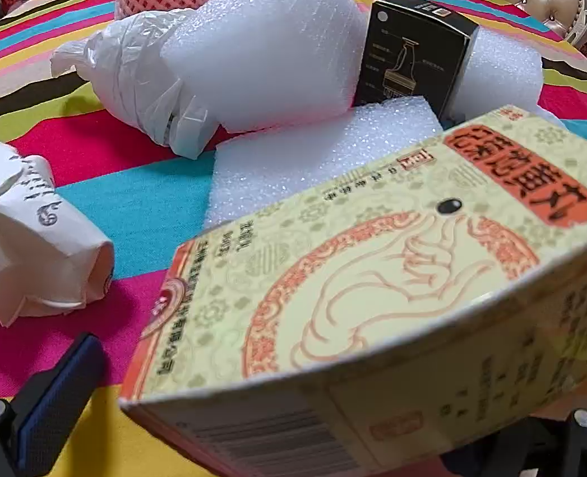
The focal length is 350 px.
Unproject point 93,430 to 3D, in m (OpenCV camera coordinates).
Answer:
(-0.064, 0.065, 0.088)

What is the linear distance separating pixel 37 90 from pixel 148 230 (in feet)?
0.66

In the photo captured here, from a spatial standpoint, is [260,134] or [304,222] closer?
[304,222]

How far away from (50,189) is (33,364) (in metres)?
0.07

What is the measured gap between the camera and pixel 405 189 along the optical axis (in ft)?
0.22

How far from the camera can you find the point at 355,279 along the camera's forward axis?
5.2cm

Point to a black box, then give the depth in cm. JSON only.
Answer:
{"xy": [411, 55], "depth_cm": 11.5}

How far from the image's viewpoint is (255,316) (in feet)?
0.18

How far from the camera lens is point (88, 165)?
0.521 ft

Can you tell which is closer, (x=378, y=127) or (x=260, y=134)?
(x=378, y=127)

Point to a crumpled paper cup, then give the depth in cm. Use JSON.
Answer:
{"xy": [19, 239], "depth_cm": 8.7}

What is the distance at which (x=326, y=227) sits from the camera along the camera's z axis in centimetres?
6.7

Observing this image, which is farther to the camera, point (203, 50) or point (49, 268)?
point (203, 50)

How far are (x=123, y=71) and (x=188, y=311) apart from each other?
12.9 cm

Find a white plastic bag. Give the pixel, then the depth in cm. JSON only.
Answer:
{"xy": [136, 66], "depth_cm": 13.2}

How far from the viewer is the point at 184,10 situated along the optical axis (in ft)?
0.45

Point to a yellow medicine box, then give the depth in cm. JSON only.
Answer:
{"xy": [406, 295], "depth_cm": 4.5}

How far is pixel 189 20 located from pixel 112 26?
0.168ft

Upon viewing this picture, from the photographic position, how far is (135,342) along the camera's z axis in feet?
0.36

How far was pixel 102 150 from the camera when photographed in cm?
16.6

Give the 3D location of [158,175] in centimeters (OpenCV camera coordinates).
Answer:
(-6.5, -3.1, 15.8)
